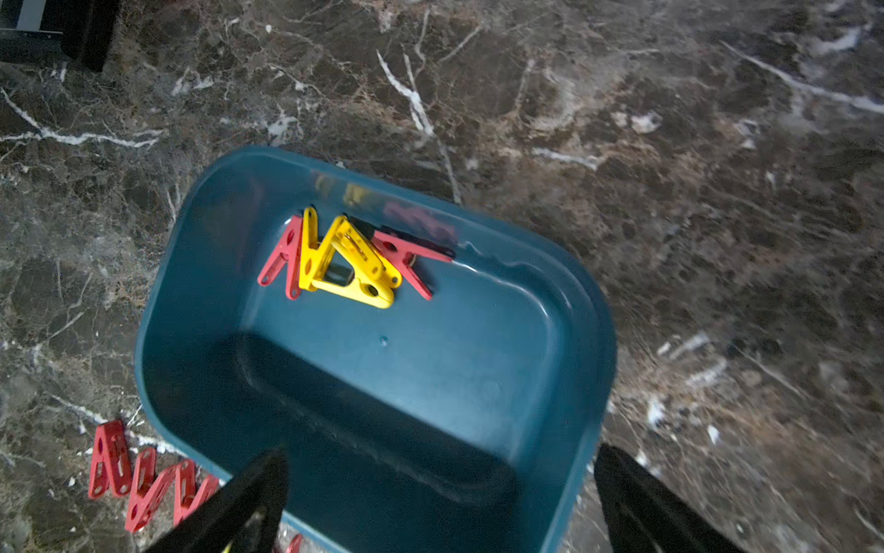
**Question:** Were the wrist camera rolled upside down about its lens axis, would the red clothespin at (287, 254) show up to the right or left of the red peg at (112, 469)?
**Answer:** left

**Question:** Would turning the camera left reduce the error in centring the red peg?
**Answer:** yes

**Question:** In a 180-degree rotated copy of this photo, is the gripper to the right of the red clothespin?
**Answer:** no

